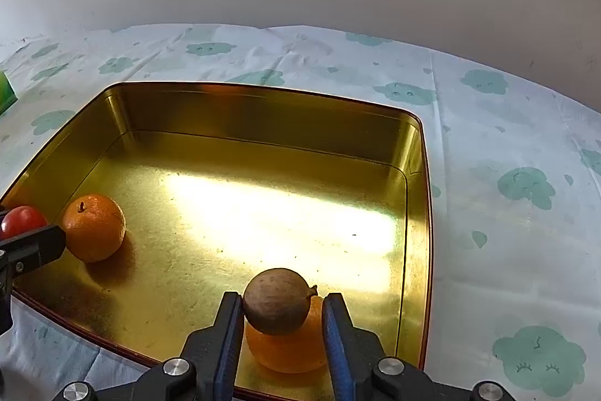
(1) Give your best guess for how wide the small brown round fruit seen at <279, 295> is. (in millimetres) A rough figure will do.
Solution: 22
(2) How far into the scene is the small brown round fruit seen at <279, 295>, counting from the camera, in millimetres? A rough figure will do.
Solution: 108
